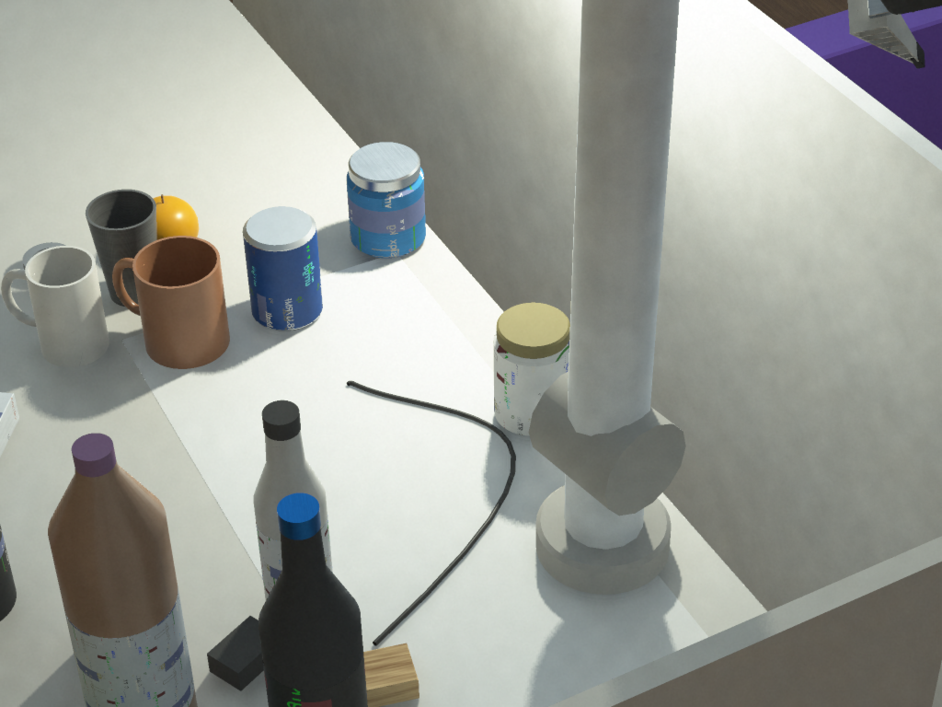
the mug at (181,311) depth (from camera) ... 189 centimetres
distance camera to pixel (936,324) ... 173 centimetres
direct distance the mug at (181,311)–the block at (238,655) ... 41 centimetres
depth to the bottle at (310,620) ... 139 centimetres
pixel (256,452)/pixel (445,42) closer to camera ... Pixel (256,452)
measured depth of the jar at (527,361) ... 179 centimetres
the block at (238,655) z-depth ... 162 centimetres
